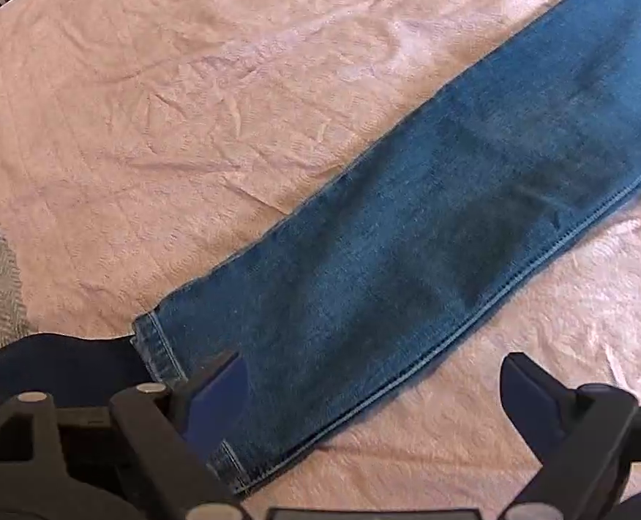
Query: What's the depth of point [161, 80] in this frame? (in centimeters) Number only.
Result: 57.8
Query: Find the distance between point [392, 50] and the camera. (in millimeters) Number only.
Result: 503
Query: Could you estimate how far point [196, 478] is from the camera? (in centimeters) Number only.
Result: 7.7
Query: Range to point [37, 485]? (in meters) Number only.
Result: 0.069
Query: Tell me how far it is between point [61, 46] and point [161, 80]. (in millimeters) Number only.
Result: 270
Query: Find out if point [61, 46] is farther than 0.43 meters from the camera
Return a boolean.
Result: True
